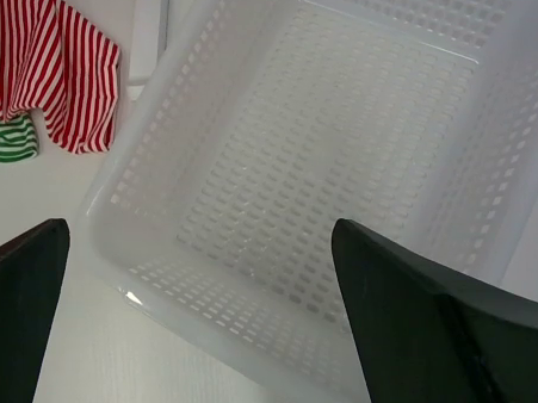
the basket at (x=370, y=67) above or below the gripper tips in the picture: above
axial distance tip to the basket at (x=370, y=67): 26.6 centimetres
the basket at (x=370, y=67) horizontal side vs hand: right
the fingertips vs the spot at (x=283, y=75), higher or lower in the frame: lower
